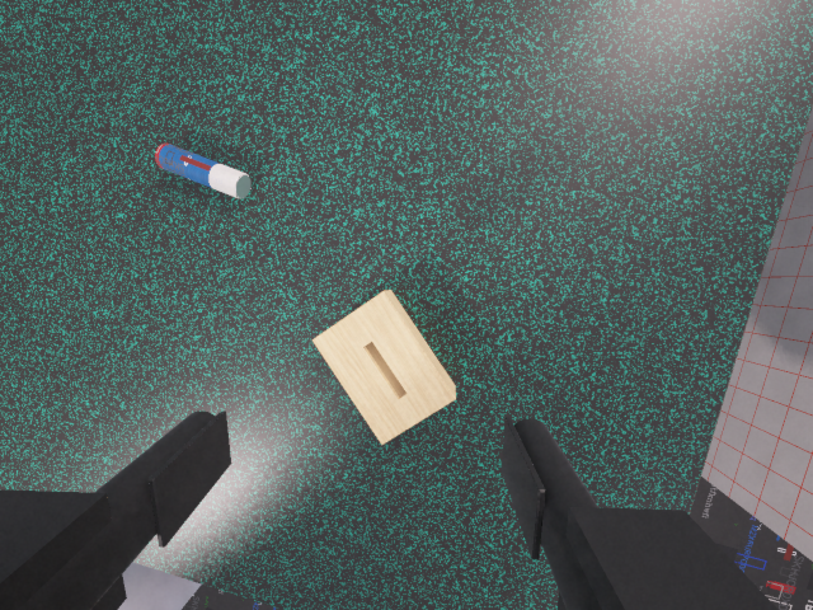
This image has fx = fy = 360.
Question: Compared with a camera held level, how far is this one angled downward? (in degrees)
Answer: 83°

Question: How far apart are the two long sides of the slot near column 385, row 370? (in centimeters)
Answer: 0.6 cm

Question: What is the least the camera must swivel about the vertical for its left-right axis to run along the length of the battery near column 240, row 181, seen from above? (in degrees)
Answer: 22°

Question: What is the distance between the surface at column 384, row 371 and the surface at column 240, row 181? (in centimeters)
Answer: 12.9 cm

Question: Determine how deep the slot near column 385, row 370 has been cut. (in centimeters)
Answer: 0.4 cm

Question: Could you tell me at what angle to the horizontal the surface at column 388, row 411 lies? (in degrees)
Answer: 0°

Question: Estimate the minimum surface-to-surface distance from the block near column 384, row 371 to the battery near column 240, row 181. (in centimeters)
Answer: 8.9 cm

